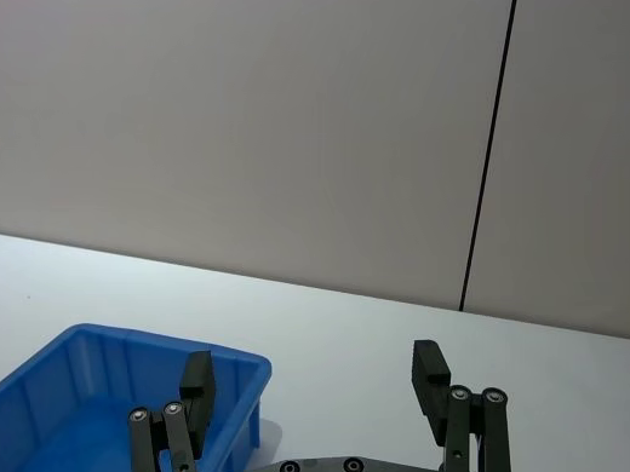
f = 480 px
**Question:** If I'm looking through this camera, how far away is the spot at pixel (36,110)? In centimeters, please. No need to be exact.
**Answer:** 64 cm

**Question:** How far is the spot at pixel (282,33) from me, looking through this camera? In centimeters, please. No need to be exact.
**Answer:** 52 cm

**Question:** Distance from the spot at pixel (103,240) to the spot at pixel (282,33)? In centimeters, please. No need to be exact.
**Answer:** 41 cm

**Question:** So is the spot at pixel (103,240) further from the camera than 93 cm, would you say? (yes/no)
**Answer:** no

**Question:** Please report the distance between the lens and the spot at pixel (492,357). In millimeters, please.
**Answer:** 489 mm

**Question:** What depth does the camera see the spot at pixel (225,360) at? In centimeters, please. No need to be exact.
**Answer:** 36 cm

